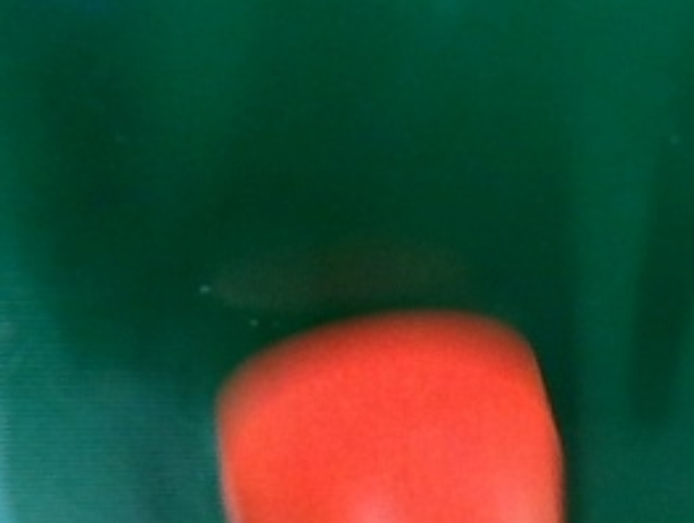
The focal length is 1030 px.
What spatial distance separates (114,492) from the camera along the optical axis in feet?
0.557

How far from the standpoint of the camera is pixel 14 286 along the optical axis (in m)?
0.157

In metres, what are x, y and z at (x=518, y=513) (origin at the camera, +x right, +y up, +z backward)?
(0.023, -0.034, -0.134)

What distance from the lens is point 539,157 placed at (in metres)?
0.156

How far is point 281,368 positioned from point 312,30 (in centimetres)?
5.2

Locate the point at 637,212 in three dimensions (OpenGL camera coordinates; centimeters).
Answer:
(4.7, 0.8, -16.0)

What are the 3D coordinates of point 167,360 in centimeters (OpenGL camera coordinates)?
(-2.7, -1.6, -16.3)

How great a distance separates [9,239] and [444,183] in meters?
0.063

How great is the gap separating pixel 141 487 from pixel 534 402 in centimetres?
6.5

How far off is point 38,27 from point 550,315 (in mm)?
86

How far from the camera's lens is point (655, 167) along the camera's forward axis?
15.8 cm

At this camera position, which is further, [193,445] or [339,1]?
[193,445]

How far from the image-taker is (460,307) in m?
0.164

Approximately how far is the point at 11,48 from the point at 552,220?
0.081 metres

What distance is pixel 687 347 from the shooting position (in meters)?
0.169

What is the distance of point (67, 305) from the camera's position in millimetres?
159

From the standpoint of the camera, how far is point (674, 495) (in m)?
0.179

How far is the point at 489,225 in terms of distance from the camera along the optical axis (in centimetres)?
16.0
